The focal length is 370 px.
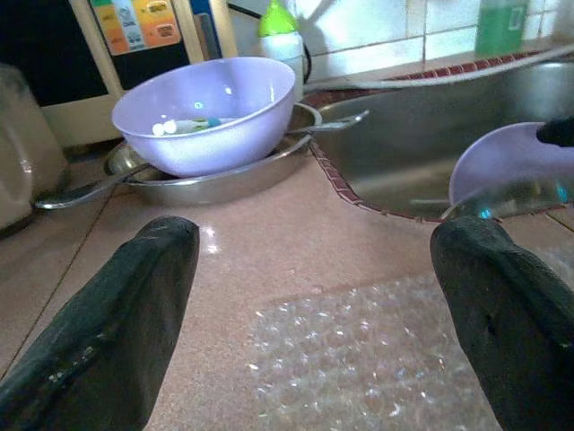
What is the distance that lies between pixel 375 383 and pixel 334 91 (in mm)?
415

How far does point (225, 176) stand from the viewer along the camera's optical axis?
249 mm

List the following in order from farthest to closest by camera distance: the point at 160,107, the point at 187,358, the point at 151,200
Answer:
the point at 160,107
the point at 151,200
the point at 187,358

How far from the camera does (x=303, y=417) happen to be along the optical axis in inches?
5.22

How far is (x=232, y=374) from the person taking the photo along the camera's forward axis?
153 mm

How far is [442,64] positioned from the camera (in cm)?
52.8

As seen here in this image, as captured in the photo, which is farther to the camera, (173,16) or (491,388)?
(173,16)

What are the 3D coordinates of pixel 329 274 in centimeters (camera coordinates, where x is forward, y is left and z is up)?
(19.4, -2.1, -3.1)

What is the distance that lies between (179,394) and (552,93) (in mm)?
585

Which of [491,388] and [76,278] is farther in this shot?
[76,278]

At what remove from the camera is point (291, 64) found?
42.7cm

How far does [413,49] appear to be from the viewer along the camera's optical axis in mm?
545

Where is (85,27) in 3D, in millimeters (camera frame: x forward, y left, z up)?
(327, 185, 171)

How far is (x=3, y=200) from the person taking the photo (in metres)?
0.262

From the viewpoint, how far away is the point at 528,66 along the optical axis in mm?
483

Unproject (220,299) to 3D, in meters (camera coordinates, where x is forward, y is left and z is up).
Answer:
(0.191, 0.037, -0.044)

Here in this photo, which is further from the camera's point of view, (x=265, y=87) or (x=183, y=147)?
(x=265, y=87)

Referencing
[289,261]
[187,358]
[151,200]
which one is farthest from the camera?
[151,200]

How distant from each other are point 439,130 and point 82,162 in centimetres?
44.9

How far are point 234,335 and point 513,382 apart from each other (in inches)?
4.96

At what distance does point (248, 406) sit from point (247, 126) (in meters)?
0.172

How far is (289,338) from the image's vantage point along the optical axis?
16.2cm

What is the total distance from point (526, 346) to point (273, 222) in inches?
7.46
